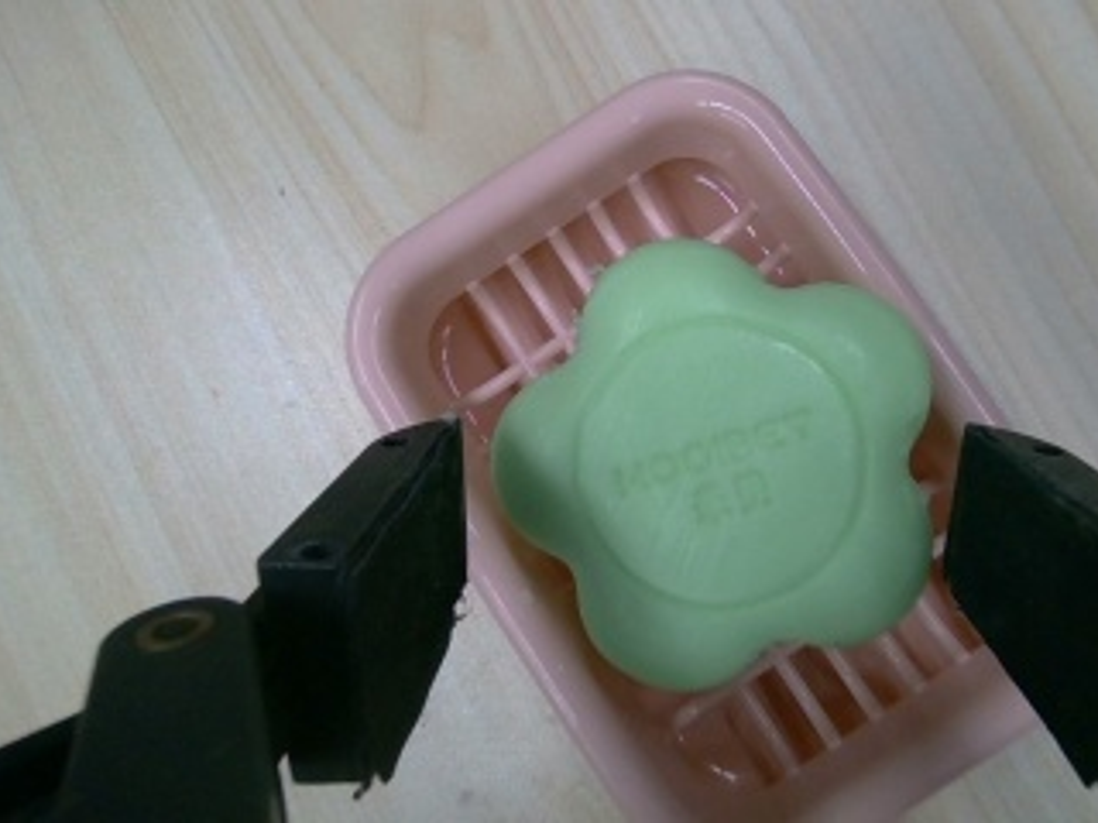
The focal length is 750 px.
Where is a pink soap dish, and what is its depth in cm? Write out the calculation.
Location: (845, 728)
Edge pixels: (502, 620), (942, 334)
Span in pixels = sqrt((942 - 502)^2 + (620 - 334)^2) = 525 px
Real span: about 8.4 cm
Distance = focal length * real span / span in pixels = 750 * 8.4 / 525 = 12.0 cm
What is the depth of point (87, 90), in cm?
16.6
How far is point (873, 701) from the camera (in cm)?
12.8
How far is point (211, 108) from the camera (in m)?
0.164
